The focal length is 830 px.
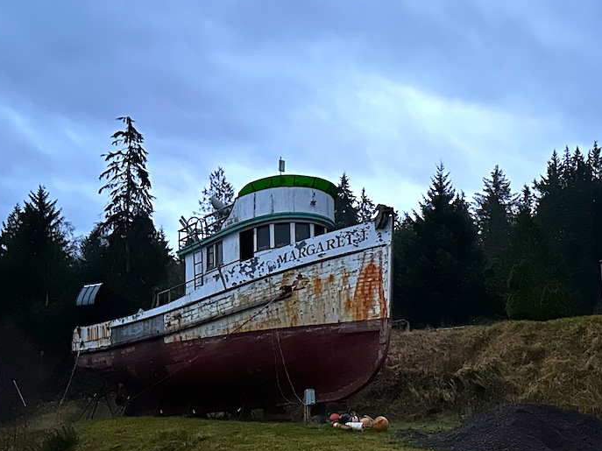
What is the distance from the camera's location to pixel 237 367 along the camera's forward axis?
63.8 feet

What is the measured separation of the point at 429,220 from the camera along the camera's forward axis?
135 ft

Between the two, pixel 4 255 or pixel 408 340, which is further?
pixel 4 255

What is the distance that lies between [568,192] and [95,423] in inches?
1675

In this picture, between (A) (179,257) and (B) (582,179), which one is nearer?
(A) (179,257)

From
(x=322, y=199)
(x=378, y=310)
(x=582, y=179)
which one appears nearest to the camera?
(x=378, y=310)

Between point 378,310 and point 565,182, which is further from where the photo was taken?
point 565,182

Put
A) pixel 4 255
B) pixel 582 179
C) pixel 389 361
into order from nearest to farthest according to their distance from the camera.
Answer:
1. pixel 389 361
2. pixel 4 255
3. pixel 582 179

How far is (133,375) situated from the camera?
23.2m

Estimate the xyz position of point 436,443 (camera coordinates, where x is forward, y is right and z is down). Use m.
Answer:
(11.73, 1.92, 3.09)

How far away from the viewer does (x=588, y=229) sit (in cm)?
5075

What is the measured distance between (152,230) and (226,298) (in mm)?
30827

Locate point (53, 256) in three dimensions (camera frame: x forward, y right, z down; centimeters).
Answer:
(4321, -1235, 153)

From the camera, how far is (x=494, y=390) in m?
19.6

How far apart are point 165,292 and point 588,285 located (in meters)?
33.2

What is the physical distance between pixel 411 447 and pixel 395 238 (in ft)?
130

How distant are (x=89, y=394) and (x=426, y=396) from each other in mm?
16922

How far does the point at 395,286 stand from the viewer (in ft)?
134

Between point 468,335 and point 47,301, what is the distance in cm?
2114

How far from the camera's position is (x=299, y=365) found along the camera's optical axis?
1844 cm

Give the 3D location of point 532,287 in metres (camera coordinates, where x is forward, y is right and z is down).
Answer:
(29.31, 8.28, 2.24)

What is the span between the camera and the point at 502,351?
70.7 ft

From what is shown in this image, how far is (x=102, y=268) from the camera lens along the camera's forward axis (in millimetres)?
45483
